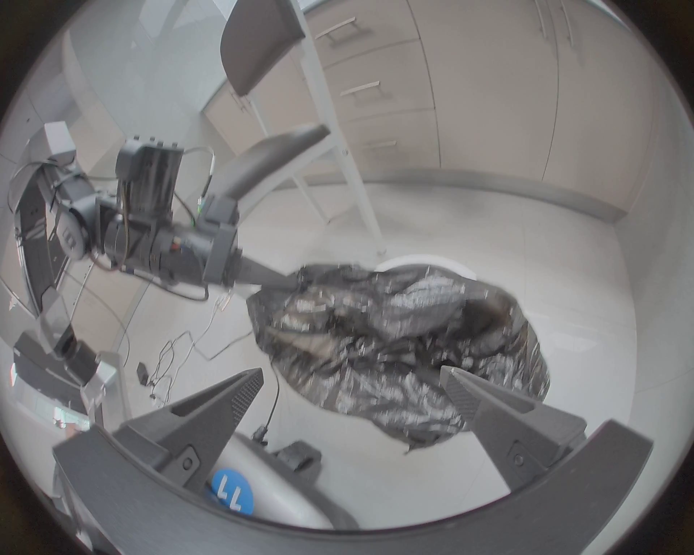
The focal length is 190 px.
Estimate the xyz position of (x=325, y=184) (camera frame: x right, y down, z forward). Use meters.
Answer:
(-0.127, -0.569, 1.057)

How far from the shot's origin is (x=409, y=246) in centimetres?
61.2

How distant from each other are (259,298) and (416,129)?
2.346 feet

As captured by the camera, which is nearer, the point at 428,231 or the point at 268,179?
the point at 268,179

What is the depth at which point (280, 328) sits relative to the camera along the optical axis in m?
0.20

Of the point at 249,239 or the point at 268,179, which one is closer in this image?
the point at 268,179

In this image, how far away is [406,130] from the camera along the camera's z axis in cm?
54.0

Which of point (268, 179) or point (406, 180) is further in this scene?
point (406, 180)

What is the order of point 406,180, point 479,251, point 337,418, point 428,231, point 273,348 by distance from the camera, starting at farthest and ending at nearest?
point 406,180
point 428,231
point 479,251
point 337,418
point 273,348

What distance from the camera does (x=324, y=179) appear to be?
39.72 inches

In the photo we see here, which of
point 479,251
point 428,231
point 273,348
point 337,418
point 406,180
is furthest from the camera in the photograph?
point 406,180

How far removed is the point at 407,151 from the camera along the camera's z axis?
61.4 cm

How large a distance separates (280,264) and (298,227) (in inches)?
8.76

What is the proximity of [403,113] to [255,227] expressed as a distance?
3.351 feet

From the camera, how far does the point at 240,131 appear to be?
819 millimetres

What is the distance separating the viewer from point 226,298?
829mm

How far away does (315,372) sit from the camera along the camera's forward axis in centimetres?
20.6

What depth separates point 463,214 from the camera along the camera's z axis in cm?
59.8

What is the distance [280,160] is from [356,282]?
258 millimetres

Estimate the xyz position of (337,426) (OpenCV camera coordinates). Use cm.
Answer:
(-2.4, 36.8, 39.2)

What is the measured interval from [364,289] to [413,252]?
1.521 ft

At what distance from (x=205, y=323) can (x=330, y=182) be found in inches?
40.60

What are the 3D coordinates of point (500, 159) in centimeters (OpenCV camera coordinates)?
(51.4, -39.7, 44.8)
